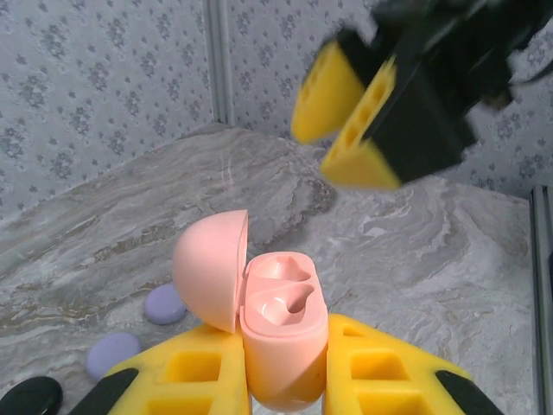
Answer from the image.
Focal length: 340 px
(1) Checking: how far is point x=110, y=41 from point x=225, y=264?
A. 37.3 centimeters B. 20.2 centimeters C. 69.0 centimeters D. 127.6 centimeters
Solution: C
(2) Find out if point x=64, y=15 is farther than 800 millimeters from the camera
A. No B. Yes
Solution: A
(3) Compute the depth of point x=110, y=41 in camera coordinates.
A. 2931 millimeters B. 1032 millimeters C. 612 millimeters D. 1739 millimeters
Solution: C
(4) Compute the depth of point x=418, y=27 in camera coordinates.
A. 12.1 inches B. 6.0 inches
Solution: B
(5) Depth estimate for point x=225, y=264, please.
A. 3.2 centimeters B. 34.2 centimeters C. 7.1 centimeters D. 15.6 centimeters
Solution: C
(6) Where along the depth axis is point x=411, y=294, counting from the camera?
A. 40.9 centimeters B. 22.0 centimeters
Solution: A
